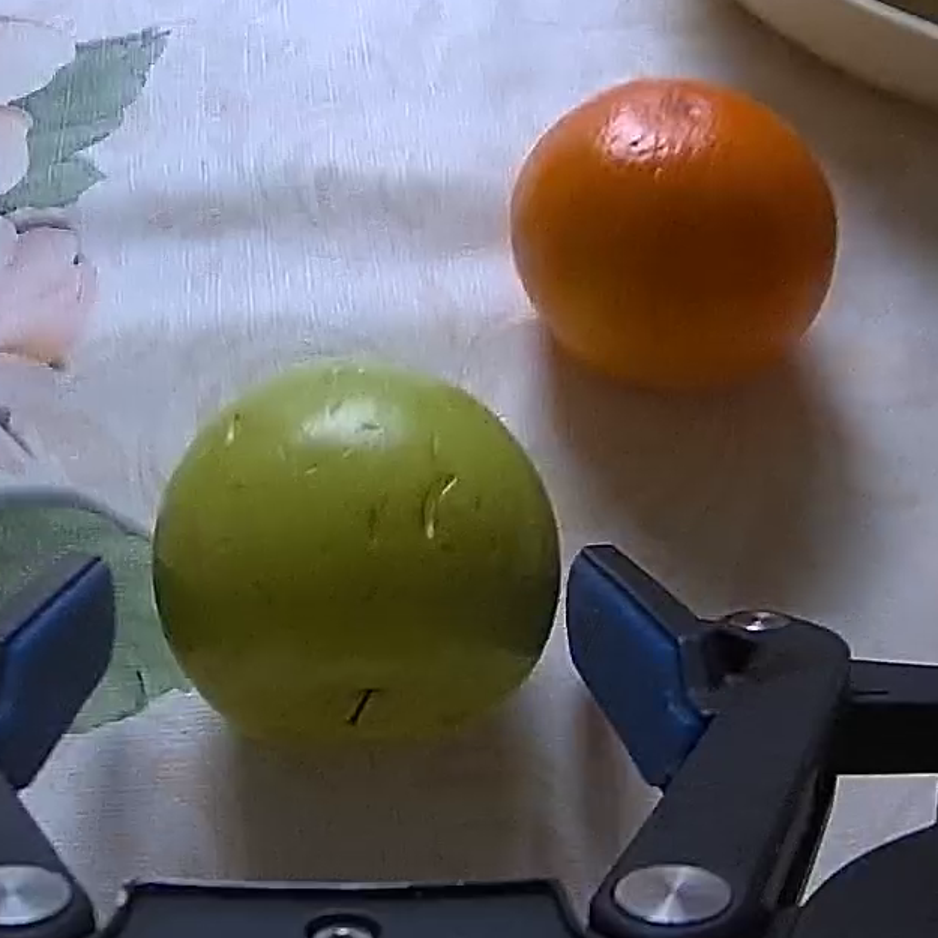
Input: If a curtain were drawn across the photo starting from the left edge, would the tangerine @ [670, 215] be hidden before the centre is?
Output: no
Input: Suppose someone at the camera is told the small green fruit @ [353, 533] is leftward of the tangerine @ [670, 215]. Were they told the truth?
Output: yes
